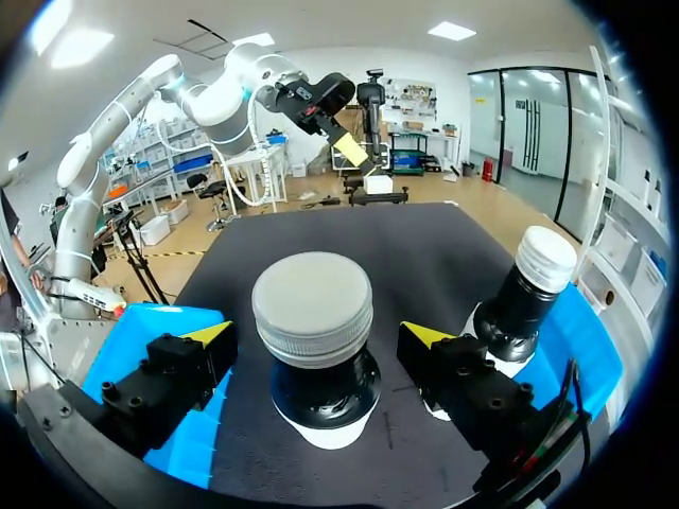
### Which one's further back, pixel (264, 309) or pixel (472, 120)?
Pixel (472, 120)

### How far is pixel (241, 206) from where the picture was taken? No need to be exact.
About 2.7 m

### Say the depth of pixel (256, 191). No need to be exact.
About 2.8 m

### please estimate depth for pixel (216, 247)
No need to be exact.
About 0.5 m

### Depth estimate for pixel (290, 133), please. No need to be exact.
About 3.8 m

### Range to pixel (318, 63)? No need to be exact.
About 3.1 m

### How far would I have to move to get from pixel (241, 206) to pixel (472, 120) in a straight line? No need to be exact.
About 4.8 m

